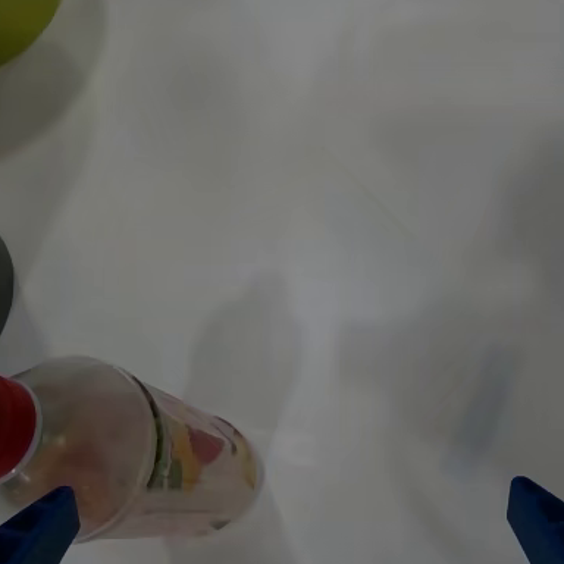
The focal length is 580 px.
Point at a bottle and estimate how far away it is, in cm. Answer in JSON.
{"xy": [138, 453], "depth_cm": 20.1}
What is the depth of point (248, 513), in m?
0.336
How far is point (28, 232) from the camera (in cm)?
43.1
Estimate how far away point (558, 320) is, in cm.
32.9
